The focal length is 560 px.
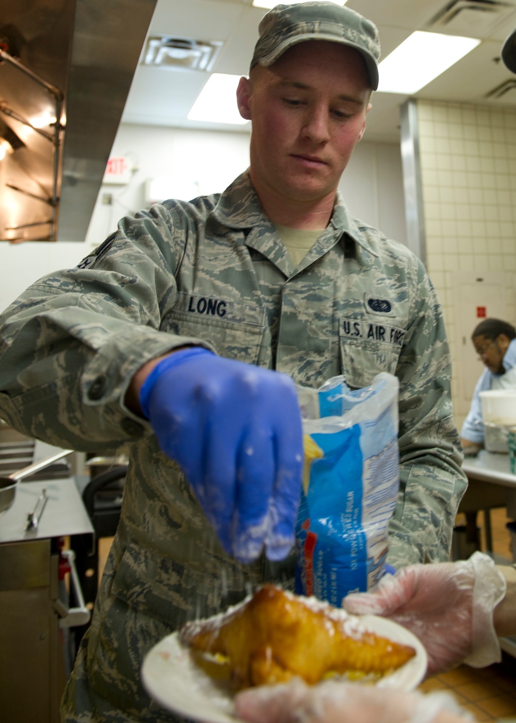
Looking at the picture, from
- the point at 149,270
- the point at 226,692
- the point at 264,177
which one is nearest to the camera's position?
the point at 226,692

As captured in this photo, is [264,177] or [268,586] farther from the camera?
[264,177]

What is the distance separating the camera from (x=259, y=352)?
107 centimetres

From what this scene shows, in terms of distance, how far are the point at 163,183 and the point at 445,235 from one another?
2.57 m

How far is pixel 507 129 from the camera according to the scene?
16.8ft

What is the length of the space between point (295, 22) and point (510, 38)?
640mm

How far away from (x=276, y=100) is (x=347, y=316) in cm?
43

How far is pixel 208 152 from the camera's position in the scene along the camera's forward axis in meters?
5.46

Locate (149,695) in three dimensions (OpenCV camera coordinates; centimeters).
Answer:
(-18, 54, 92)

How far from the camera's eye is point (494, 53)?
4133 millimetres

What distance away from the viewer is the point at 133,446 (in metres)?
1.06

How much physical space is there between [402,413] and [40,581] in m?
1.25

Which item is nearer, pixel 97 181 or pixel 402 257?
pixel 402 257

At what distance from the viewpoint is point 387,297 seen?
3.80 ft

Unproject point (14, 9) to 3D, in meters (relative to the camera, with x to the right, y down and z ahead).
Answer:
(-0.54, -0.79, 1.26)

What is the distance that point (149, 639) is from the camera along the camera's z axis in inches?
37.0

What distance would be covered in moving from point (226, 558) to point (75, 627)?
1724 mm

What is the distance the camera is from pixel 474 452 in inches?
121

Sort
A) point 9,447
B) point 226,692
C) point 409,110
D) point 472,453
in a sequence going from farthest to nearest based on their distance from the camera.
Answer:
point 409,110 > point 9,447 > point 472,453 > point 226,692

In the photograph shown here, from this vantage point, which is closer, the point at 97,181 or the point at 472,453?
the point at 97,181

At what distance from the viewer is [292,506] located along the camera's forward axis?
0.54 metres

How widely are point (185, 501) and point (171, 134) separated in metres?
5.09

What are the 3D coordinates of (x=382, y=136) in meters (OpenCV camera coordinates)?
(1.24, -2.24, 5.62)
